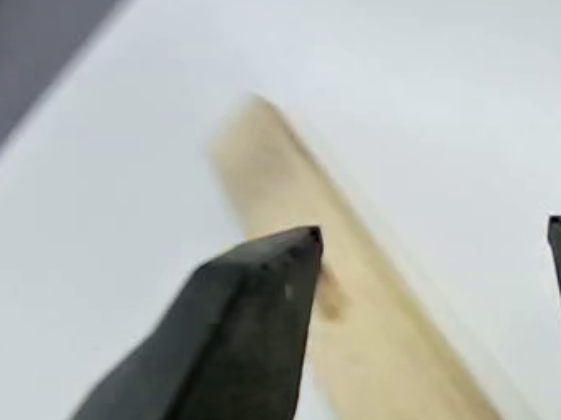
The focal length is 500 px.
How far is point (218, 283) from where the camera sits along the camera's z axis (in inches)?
2.83

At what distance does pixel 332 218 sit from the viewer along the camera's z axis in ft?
0.730

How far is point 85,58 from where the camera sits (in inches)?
18.79

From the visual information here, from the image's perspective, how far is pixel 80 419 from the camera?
0.061m

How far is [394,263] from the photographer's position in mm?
197

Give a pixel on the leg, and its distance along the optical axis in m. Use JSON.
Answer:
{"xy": [397, 407], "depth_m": 0.163}

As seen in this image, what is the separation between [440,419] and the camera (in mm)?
152

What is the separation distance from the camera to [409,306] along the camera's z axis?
0.182 m
